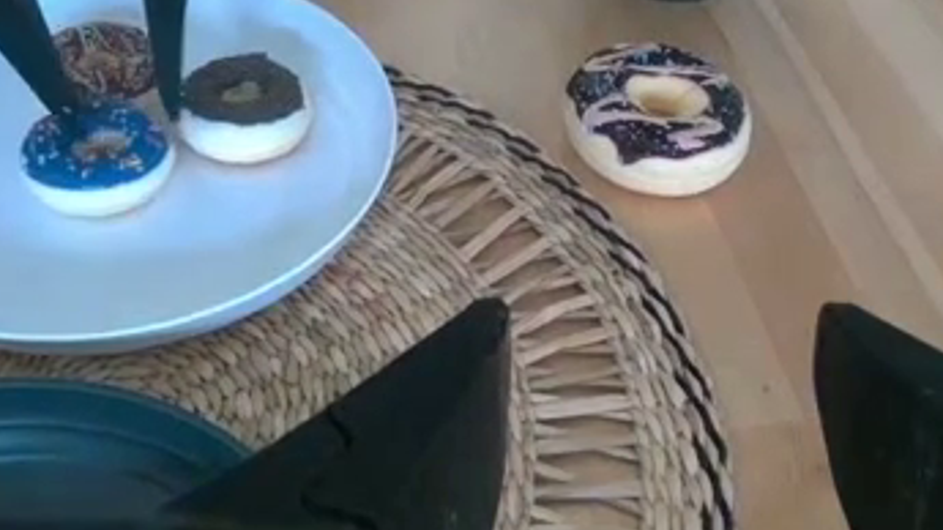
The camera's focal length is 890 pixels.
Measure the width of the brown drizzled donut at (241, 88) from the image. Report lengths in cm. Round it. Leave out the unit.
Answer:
4
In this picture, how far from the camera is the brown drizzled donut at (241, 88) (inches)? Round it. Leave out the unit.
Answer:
13
